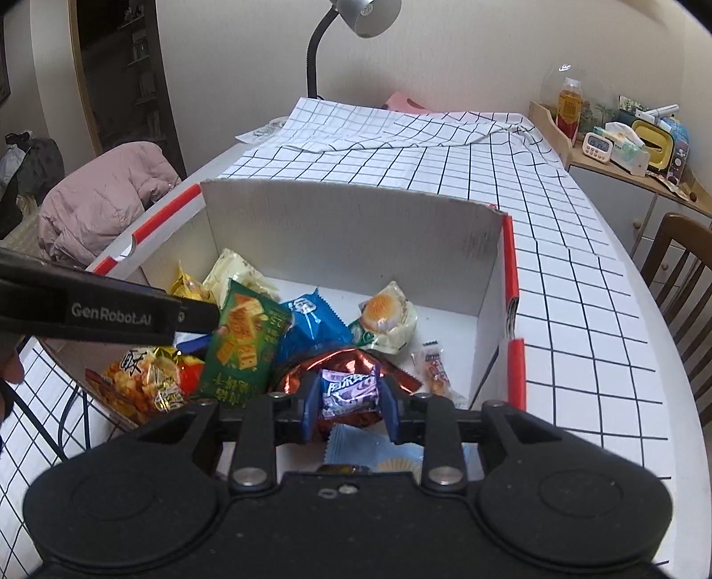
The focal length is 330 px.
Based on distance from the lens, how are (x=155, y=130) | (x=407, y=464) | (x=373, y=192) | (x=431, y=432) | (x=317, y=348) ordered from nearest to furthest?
(x=431, y=432) < (x=407, y=464) < (x=317, y=348) < (x=373, y=192) < (x=155, y=130)

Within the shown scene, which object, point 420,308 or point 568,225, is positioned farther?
point 568,225

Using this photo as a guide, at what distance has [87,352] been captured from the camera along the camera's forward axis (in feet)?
0.605

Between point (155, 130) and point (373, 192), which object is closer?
point (373, 192)

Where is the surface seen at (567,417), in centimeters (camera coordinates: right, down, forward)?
(17.0, 8.9, 20.7)

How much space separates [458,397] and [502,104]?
94.9 centimetres

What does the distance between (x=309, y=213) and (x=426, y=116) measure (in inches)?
25.79

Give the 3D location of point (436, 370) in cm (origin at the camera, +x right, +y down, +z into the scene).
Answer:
(6.2, 4.9, 23.0)

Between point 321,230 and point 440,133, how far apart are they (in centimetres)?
56.6

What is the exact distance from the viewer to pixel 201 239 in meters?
0.302

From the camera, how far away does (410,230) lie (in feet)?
0.834

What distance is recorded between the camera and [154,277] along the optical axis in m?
0.249

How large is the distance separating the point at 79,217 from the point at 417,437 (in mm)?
1079

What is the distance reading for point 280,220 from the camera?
285mm

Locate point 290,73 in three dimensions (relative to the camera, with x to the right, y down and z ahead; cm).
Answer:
(-18.7, -72.2, 85.5)

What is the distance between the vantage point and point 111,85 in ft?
6.707

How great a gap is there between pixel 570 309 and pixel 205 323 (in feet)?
1.077

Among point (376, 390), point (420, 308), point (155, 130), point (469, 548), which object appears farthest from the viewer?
point (155, 130)

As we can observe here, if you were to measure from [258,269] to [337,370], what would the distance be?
18.5 centimetres

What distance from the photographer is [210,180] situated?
0.916 feet

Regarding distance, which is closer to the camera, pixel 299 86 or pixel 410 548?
pixel 410 548

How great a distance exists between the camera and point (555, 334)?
26.7cm

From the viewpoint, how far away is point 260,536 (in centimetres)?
4.1
